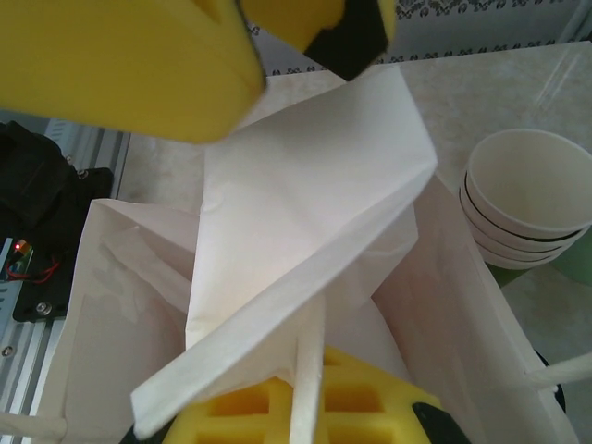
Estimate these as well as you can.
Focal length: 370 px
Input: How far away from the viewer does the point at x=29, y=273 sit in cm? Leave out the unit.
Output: 39.7
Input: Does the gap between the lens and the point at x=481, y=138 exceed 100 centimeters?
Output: No.
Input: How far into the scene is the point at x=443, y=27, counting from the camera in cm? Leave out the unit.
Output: 57.9
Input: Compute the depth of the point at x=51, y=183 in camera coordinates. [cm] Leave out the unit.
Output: 33.8
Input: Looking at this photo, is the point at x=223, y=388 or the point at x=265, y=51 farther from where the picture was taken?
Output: point at x=265, y=51
